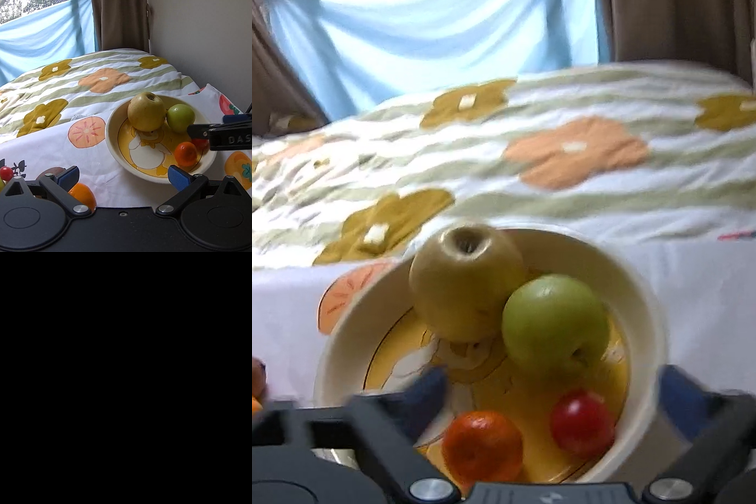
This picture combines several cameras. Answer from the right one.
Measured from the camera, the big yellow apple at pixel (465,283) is 21.6 centimetres away.
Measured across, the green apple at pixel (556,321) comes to 5.5 centimetres.
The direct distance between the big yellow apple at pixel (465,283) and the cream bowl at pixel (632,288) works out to 9.2 centimetres.
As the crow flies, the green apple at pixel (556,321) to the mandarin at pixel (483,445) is 6.7 centimetres.
